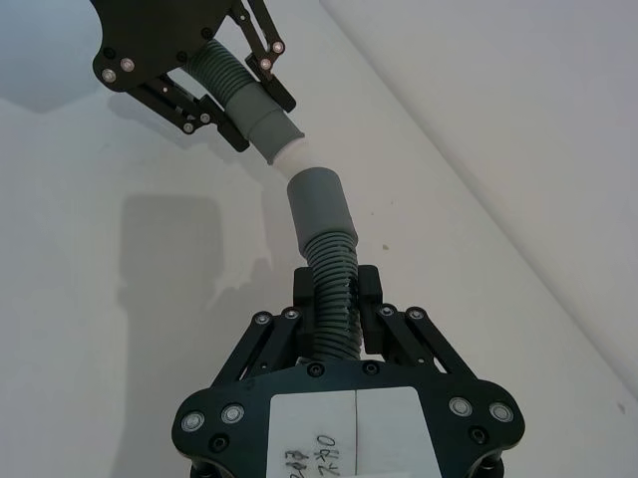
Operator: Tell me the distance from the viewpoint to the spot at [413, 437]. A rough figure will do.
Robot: Its depth is about 10 cm.
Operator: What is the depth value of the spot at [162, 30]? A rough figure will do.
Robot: Maybe 16 cm.
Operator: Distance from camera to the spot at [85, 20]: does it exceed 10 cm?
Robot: Yes
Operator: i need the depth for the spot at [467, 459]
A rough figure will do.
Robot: 9 cm or so.
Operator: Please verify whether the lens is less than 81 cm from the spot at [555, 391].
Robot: Yes
